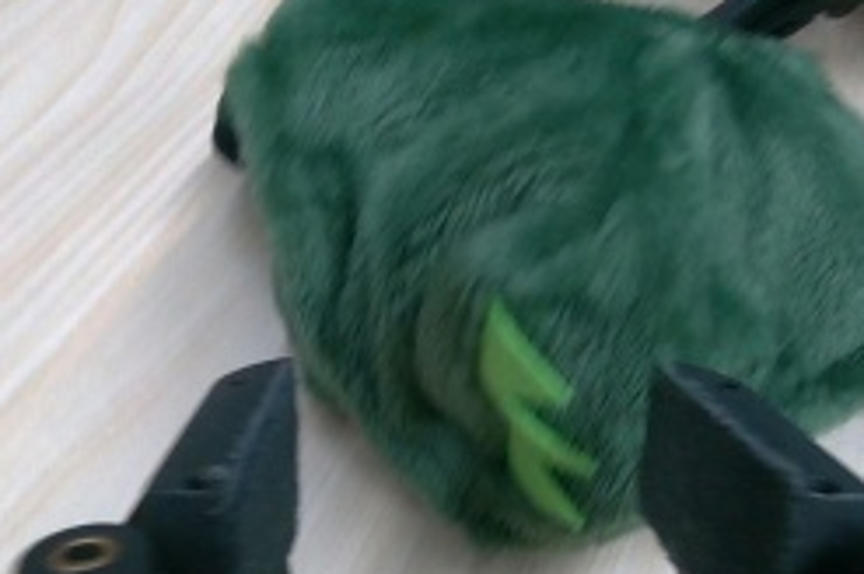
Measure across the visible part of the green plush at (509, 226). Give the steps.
Real size ≈ 12.8 cm
Endpoints: (292, 338), (816, 71)
Size in pixels = √((816 − 292)² + (338 − 71)²) = 588 px
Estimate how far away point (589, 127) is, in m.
0.155
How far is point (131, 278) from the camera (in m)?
0.209
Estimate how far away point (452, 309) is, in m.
0.148
